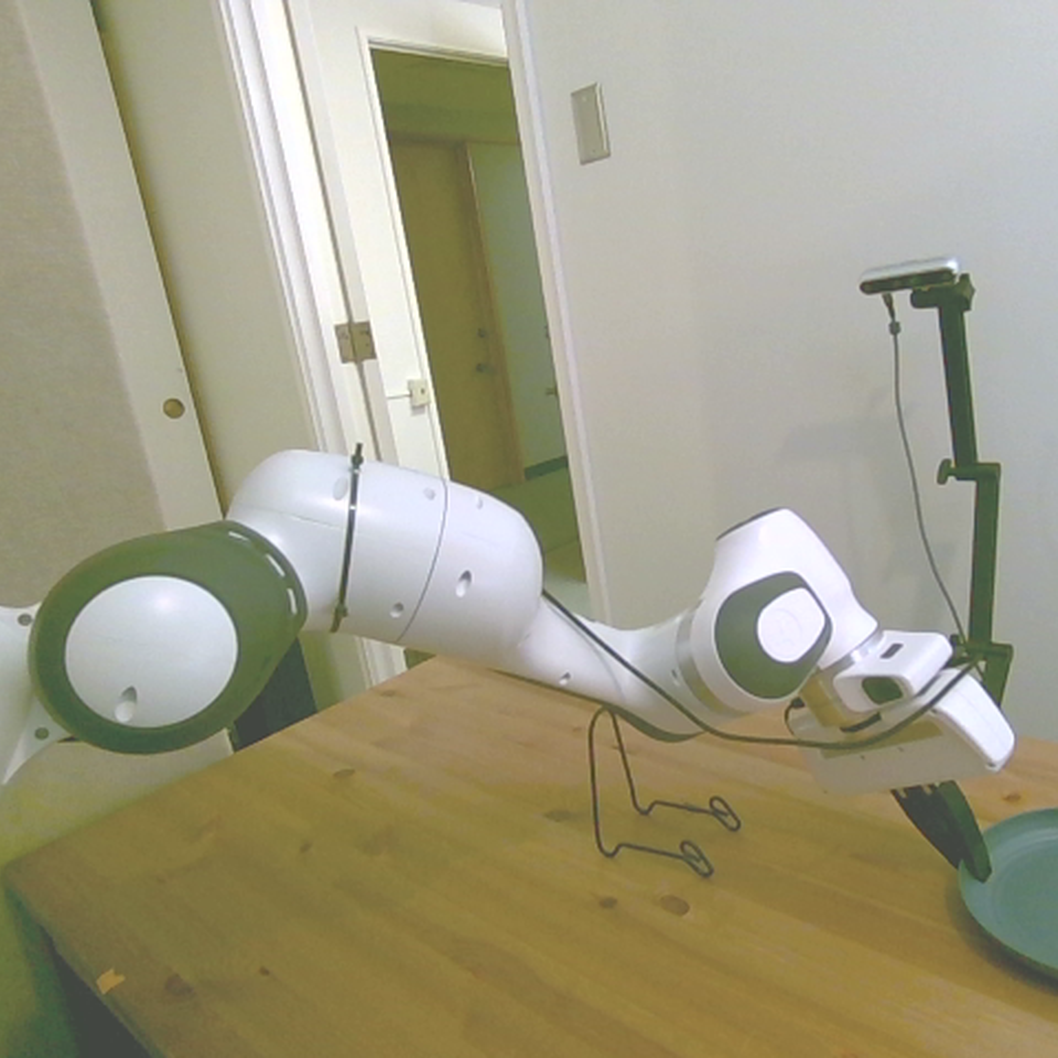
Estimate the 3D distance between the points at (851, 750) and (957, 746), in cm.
10.9
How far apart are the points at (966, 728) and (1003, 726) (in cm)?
3.4
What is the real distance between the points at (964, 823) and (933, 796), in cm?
3.2
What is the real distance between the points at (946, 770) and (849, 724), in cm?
7.9
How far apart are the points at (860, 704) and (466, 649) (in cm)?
31.4
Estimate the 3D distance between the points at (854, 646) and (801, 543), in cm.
9.0
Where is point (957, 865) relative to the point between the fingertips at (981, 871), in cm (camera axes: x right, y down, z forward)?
-1.9, -0.5, 0.1
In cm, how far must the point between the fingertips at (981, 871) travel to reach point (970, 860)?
2.3
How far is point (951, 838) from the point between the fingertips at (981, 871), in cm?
4.1
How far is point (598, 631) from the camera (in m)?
0.687
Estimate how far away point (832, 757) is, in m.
0.756
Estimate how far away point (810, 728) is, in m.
0.760
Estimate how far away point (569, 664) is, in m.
0.655
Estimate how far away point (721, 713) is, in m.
0.650
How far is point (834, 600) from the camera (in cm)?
68.3
